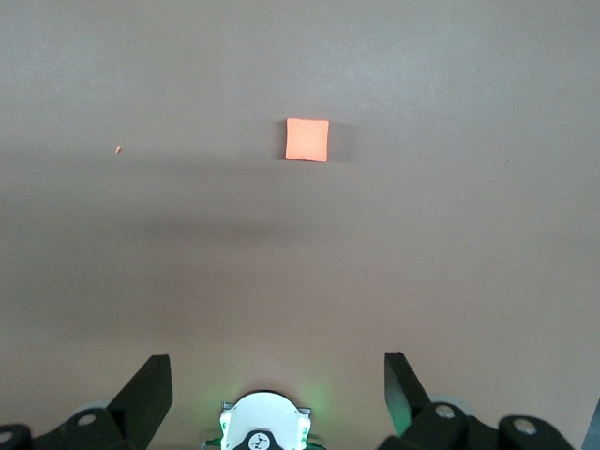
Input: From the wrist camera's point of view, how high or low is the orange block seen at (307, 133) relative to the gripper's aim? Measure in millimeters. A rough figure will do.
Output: Up 153 mm.
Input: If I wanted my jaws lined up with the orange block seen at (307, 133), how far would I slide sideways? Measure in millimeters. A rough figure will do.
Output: Right 21 mm.
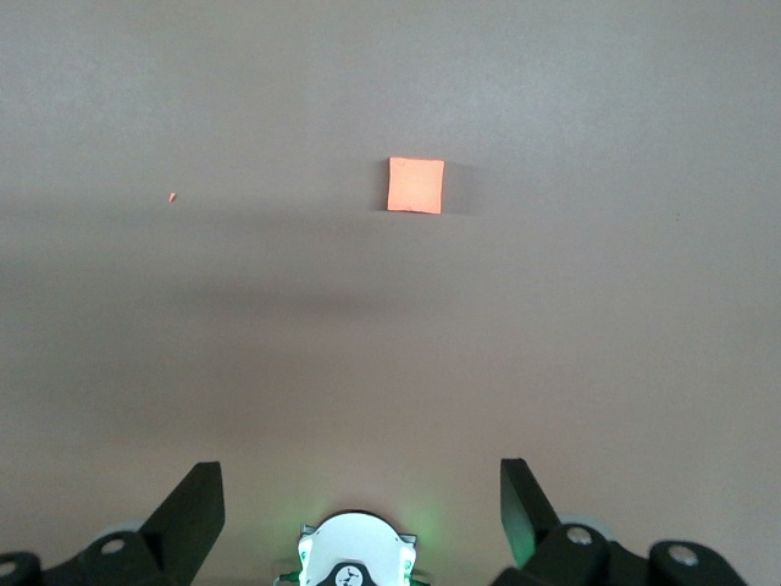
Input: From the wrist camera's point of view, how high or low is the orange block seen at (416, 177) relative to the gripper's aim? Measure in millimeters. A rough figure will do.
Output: Up 149 mm.
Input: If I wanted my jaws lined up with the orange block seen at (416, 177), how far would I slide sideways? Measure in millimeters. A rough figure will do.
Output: Right 41 mm.
